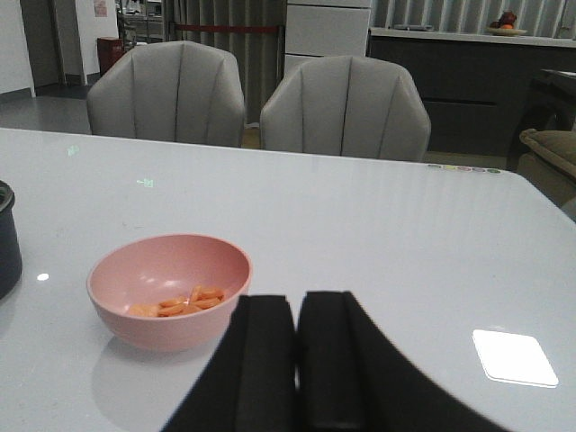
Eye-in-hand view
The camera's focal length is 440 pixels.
Let me check the distance from the point at x=373, y=254 to the point at x=562, y=149. Give it in mm. -> The estimated distance from the point at x=562, y=149 to the point at x=373, y=254 is 1174 millimeters.
I want to know how far the point at x=121, y=149 is from the point at x=77, y=229. Give it in mm. -> In the real scene, the point at x=121, y=149 and the point at x=77, y=229 are separated by 350 millimeters, point to point.
Next, the distance between the point at x=415, y=143 and the point at x=416, y=135. Give it in mm. -> The point at x=415, y=143 and the point at x=416, y=135 are 22 millimeters apart.
I'd like the distance from the camera to the point at x=121, y=149. Give it in mm. -> The point at x=121, y=149 has a depth from the camera of 877 millimeters.
